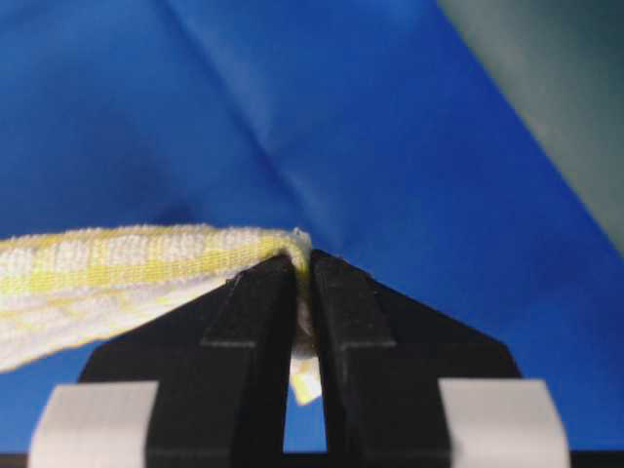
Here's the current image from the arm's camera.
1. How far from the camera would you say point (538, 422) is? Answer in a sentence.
The distance between the camera and point (538, 422) comes out to 0.075 metres.
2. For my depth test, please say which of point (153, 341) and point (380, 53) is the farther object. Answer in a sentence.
Between point (153, 341) and point (380, 53), the one lying at greater depth is point (380, 53).
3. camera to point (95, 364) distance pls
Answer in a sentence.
From where the picture was taken, point (95, 364) is about 0.081 metres away.
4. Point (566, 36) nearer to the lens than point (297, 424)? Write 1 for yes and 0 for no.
0
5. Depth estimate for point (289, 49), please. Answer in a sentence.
The picture puts point (289, 49) at a depth of 0.355 metres.
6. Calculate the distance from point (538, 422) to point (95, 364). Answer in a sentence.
The actual distance between point (538, 422) and point (95, 364) is close to 0.055 metres.
